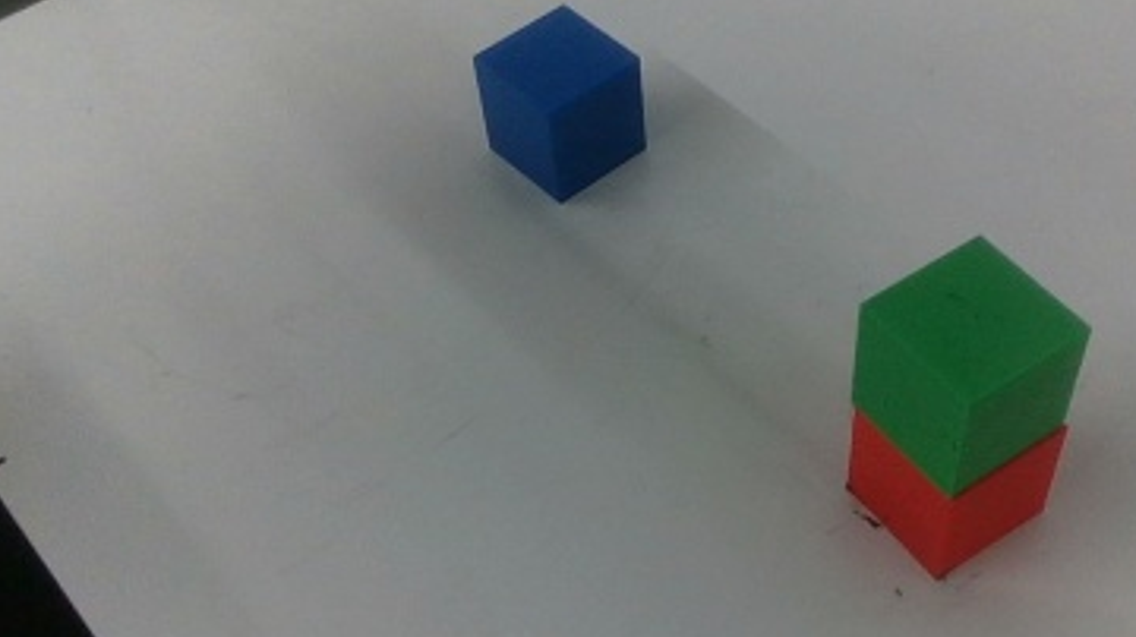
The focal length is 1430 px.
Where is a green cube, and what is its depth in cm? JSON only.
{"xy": [973, 345], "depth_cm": 42.4}
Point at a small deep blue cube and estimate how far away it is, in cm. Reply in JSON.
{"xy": [560, 74], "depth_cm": 58.3}
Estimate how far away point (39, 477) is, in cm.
53.5
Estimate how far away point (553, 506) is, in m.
0.518
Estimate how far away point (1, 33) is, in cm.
69.1
